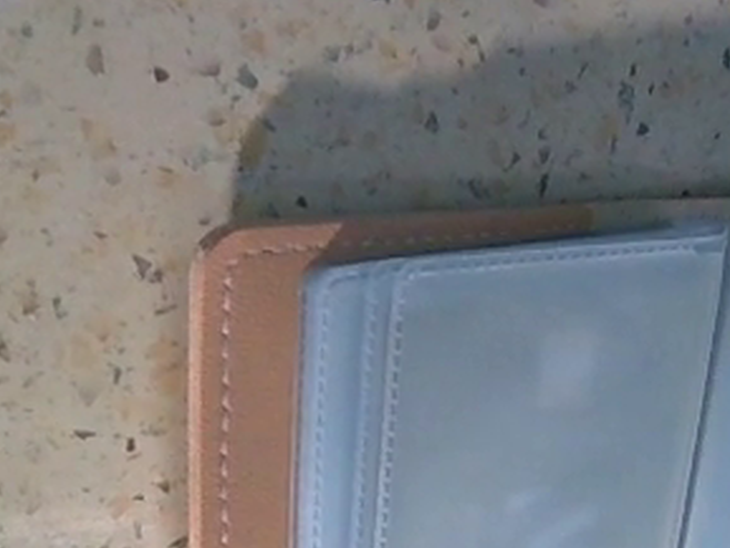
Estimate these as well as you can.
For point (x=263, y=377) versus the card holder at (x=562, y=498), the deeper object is the card holder at (x=562, y=498).
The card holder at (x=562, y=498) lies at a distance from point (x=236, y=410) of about 0.052 m.
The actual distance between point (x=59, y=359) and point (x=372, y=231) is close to 0.039 m.
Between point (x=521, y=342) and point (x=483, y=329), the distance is 0.006 m.
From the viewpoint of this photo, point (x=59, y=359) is 0.107 m away.
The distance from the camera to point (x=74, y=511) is 0.112 m.
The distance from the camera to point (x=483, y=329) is 0.123 m.
